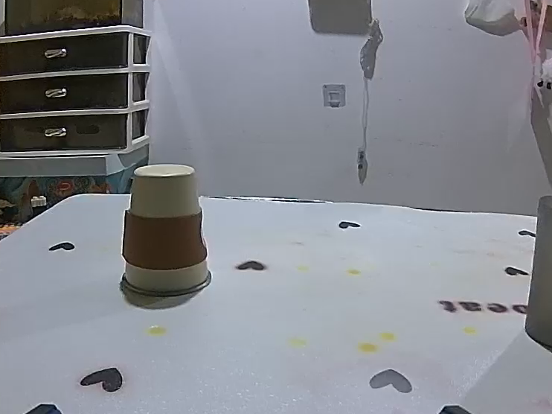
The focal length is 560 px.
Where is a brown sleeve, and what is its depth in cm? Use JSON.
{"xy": [164, 237], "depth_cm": 46.6}
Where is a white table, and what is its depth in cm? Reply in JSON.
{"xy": [265, 407], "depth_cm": 32.6}
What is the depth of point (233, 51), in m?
1.259
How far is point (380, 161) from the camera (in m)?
1.318
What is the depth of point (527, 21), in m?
1.123
